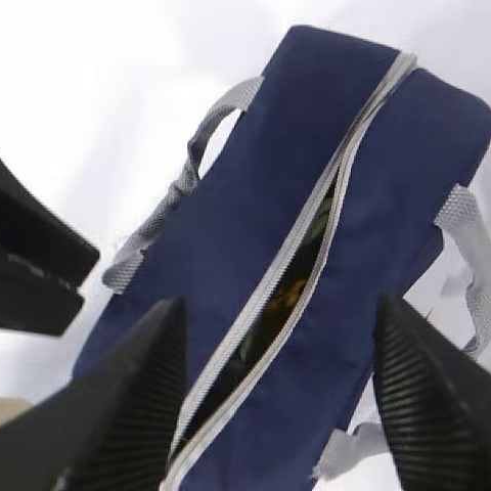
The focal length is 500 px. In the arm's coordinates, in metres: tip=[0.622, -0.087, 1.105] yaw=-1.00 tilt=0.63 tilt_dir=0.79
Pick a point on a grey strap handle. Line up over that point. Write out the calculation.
Grey strap handle: at (123, 276)
Where the gripper would land: (310, 326)
Gap right in the picture ≈ -0.090 m
Gap up in the picture ≈ 0.025 m
Picture right, in the arm's axes = (cos(yaw), sin(yaw)) = (cos(-1.00), sin(-1.00)) = (0.540, -0.841)
Picture up, in the arm's axes = (-sin(yaw), cos(yaw)) = (0.841, 0.540)
Move = gap right · picture right + gap up · picture up = -0.090 · (0.540, -0.841) + 0.025 · (0.841, 0.540) = (-0.028, 0.089) m
Goal = tip + move = (0.622, -0.087) + (-0.028, 0.089) = (0.594, 0.002) m
Distance to move = √((-0.028)² + 0.089²) = 0.093 m
Lined up already (within 0.02 m)? 0.093 ≥ 0.02, so no
